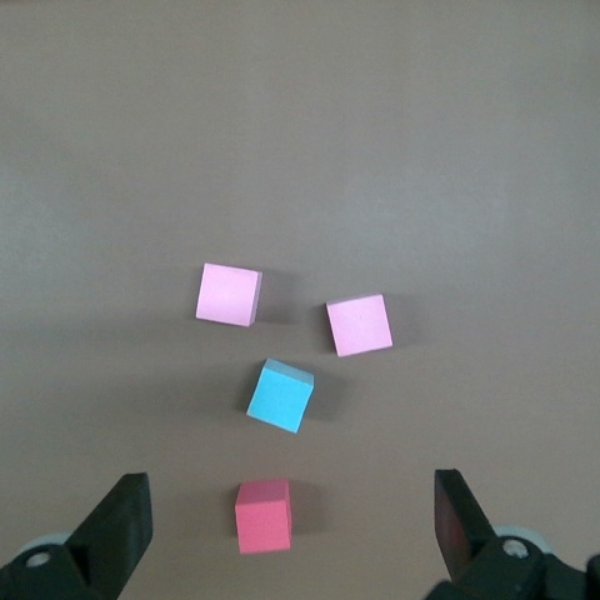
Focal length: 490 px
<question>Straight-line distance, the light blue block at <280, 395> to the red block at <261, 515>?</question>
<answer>about 14.0 cm</answer>
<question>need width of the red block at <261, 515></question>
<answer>about 6.4 cm</answer>
